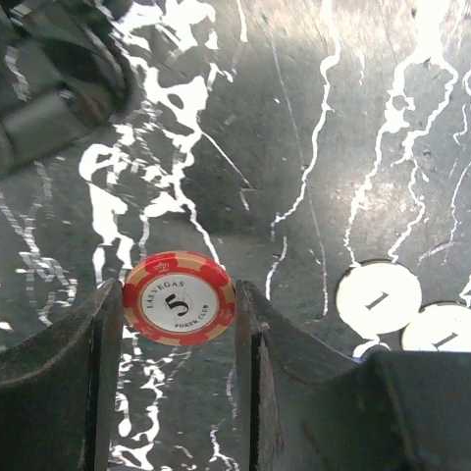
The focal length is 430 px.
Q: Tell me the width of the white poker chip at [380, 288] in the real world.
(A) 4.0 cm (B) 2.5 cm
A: (A) 4.0 cm
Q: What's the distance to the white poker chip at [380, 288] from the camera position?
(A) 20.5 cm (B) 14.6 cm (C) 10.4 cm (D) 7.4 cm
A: (A) 20.5 cm
